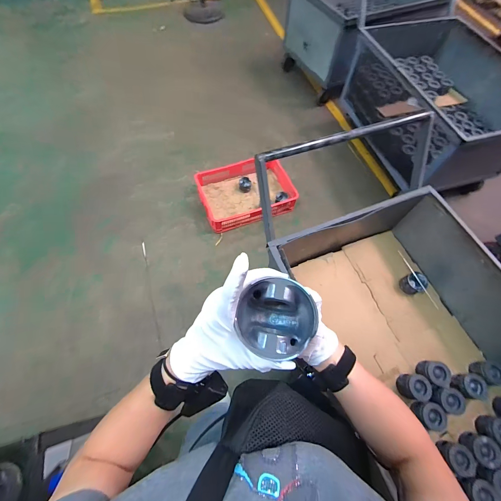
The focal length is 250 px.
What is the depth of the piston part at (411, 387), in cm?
96.4
